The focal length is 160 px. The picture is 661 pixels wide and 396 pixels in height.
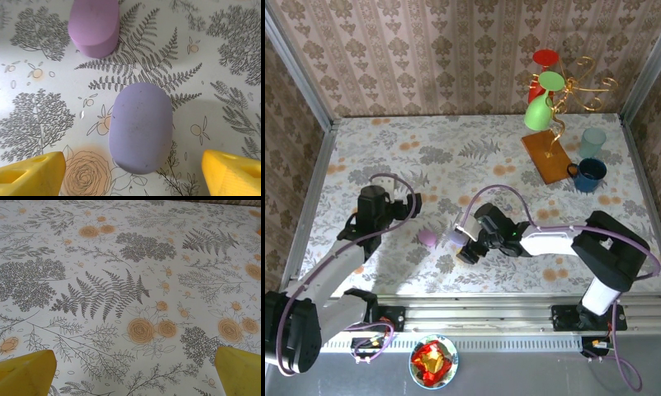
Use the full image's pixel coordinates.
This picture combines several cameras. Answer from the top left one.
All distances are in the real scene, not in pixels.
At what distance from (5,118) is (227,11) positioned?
22.8 centimetres

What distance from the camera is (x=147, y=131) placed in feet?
0.309

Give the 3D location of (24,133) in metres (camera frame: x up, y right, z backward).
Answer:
(-0.029, -0.086, -0.127)

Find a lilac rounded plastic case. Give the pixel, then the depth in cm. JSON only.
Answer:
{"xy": [141, 126], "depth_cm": 9.5}

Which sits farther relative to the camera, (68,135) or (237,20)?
(237,20)

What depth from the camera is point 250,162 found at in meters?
0.073

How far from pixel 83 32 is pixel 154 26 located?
0.069 meters

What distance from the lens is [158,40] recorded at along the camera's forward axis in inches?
5.87

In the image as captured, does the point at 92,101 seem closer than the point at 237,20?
Yes

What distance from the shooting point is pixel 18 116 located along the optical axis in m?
0.131

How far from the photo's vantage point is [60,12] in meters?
0.163

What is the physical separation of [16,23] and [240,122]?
0.228m

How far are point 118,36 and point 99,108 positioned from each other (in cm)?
6.6

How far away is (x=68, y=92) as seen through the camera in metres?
0.136

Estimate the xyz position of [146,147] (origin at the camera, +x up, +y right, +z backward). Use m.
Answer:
(-0.029, 0.009, -0.093)

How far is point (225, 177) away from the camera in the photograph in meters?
0.071

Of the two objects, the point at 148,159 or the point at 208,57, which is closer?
the point at 148,159

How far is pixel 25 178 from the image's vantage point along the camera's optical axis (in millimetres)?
63
